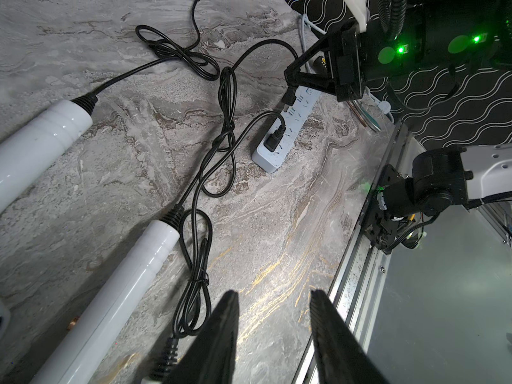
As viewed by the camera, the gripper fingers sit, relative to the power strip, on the right.
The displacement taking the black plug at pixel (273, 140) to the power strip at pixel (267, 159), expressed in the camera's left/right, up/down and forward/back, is 0.009m to the left, 0.027m down and 0.009m back.
